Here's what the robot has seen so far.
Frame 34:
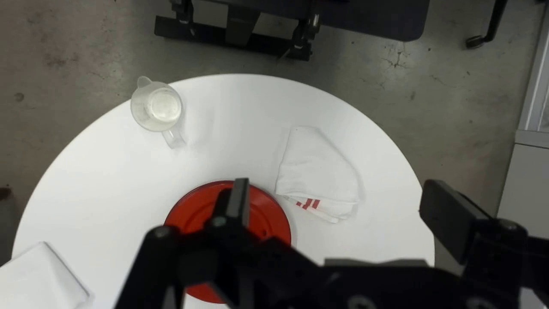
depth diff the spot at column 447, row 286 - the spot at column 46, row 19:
-1.1 meters
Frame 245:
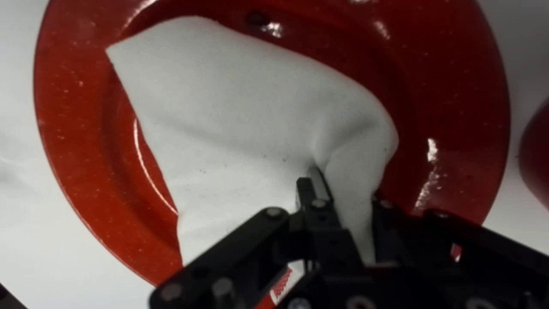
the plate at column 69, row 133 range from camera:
0.2 meters
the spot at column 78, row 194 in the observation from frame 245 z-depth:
0.2 meters
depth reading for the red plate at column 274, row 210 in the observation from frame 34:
0.6 meters
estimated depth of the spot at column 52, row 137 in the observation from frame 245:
0.2 meters
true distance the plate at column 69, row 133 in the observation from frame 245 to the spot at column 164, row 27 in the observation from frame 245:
0.1 meters
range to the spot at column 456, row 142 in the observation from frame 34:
1.6 meters
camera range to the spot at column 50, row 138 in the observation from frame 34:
1.3 meters
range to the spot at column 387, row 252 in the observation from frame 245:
0.1 meters
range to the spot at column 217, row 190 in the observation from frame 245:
0.2 meters
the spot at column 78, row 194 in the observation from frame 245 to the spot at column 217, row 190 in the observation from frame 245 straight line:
0.1 meters
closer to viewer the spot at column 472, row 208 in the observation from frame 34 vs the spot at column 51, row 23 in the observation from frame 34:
the spot at column 472, row 208 in the observation from frame 34
